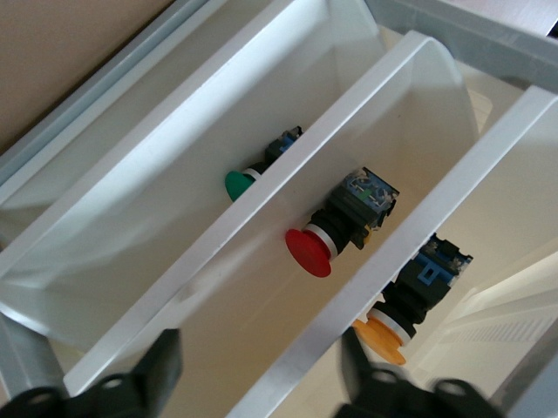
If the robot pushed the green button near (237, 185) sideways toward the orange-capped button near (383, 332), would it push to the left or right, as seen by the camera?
right
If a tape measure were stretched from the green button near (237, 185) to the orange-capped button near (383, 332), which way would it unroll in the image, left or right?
right
